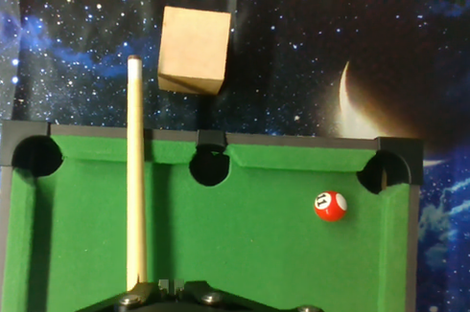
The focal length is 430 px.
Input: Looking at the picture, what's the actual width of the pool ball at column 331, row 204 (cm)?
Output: 2.4 centimeters.
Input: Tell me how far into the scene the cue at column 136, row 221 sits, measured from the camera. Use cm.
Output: 34.3 centimeters.
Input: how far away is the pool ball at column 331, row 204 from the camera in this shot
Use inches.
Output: 13.8 inches.
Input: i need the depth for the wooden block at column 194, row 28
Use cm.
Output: 37.5 centimeters.
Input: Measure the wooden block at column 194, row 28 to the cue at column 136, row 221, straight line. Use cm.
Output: 17.3 centimeters.
